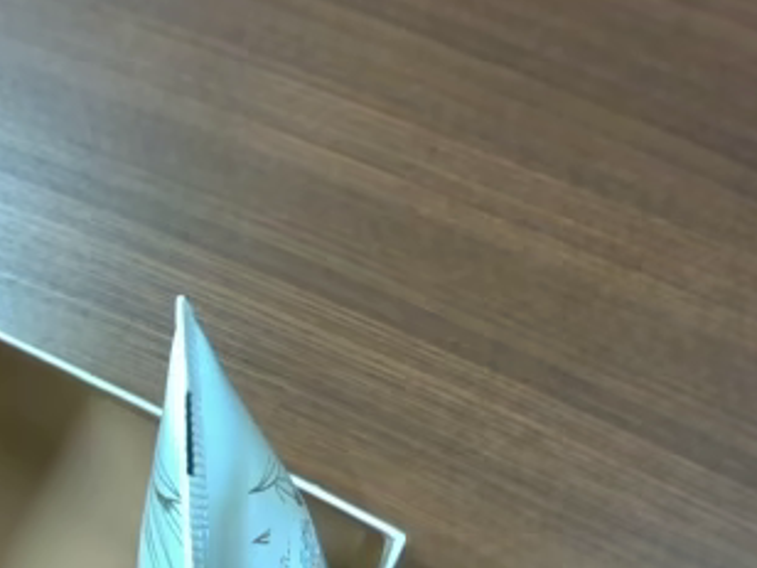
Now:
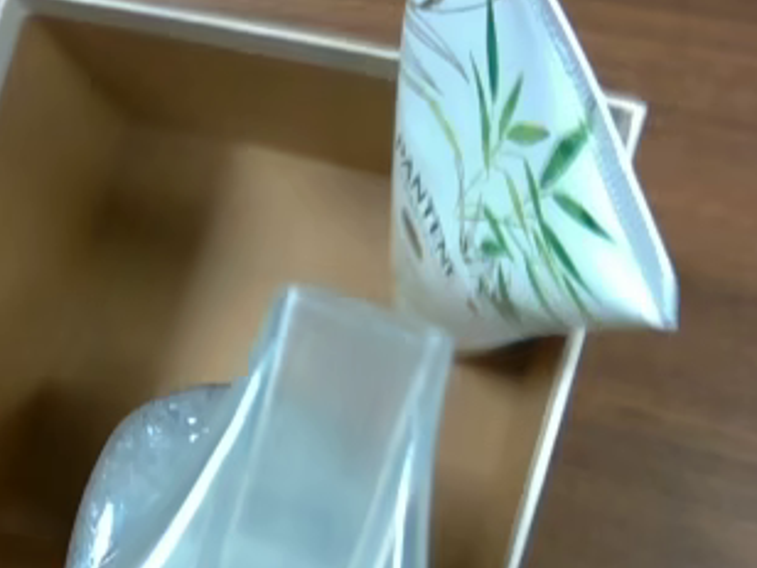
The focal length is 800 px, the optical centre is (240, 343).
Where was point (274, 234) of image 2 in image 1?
[112, 489]
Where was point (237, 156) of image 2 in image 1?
[91, 405]
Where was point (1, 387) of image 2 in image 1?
out of view
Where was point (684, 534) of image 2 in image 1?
out of view
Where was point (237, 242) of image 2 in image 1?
[77, 489]
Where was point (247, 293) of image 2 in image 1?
[77, 540]
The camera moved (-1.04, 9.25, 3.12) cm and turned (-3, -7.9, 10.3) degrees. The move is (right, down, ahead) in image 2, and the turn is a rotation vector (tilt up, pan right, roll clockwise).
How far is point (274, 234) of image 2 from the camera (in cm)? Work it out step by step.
In image 1: (112, 489)
Lens distortion: small
Corrected for the turn = (112, 489) rotated by (3, 7.9, -10.3) degrees = (247, 455)
Disparity in y = 455 - 234 = 221 px
Pixels from centre = 455 - 343 = 112 px
Depth = (focal length * move down - pixels from centre * move ahead) / disparity = (800 * 9.25 - 112 * 3.12) / 221 = (7400 - 349.44) / 221 = 7050.56 / 221 = 31.9 cm
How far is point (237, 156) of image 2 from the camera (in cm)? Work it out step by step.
In image 1: (91, 405)
Lens distortion: small
Corrected for the turn = (91, 405) rotated by (3, 7.9, -10.3) degrees = (212, 378)
Disparity in y = 378 - 156 = 222 px
Pixels from centre = 378 - 343 = 35 px
Depth = (focal length * move down - pixels from centre * move ahead) / disparity = (800 * 9.25 - 35 * 3.12) / 222 = (7400 - 109.2) / 222 = 7290.8 / 222 = 32.8 cm
